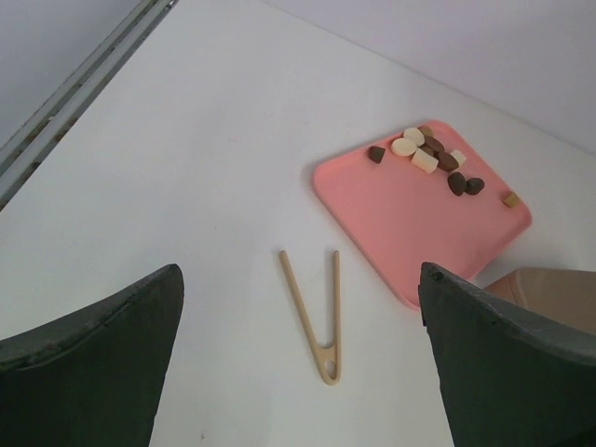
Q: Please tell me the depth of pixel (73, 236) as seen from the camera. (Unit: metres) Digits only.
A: 0.364
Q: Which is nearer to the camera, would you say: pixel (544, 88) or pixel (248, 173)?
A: pixel (248, 173)
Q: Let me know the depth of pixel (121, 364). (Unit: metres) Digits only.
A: 0.099
